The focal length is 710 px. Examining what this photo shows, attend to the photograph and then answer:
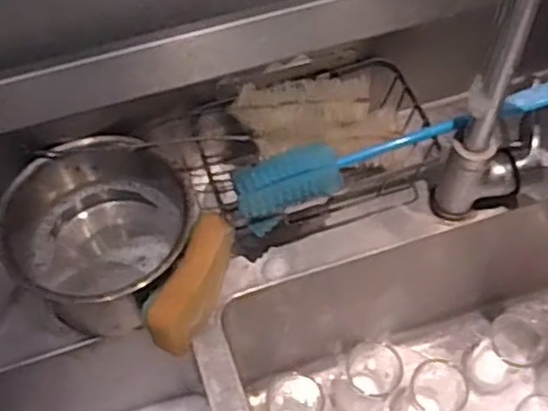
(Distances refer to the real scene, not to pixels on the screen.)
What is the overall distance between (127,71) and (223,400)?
1.476ft

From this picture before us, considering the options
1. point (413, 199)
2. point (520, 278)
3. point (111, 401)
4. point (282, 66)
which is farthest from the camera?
point (520, 278)

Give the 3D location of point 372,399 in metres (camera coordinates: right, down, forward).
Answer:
(0.118, 0.233, 0.851)

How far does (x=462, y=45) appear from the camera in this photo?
0.71 metres

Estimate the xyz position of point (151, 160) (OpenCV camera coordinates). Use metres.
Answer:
(-0.107, -0.039, 0.620)

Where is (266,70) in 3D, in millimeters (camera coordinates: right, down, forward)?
(-6, -119, 628)

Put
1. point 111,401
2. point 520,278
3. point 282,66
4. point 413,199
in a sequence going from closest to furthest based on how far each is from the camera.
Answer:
point 282,66
point 413,199
point 111,401
point 520,278

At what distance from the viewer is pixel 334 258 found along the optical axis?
67.6 centimetres

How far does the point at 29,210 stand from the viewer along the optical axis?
1.992 ft

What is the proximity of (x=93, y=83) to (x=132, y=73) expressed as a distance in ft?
0.17

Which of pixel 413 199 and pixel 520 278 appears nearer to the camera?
pixel 413 199

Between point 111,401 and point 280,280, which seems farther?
point 111,401

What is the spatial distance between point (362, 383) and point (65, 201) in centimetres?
43.1

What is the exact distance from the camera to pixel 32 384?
0.76 metres

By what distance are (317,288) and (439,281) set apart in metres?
0.18

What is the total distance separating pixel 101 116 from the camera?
62.7 cm

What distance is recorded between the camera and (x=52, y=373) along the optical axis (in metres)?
0.77

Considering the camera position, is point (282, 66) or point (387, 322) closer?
point (282, 66)

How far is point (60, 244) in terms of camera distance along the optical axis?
2.107 ft

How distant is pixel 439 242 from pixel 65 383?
0.46 metres

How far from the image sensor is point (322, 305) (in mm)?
810

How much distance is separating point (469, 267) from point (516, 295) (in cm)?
10.1

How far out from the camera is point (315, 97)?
0.65 meters
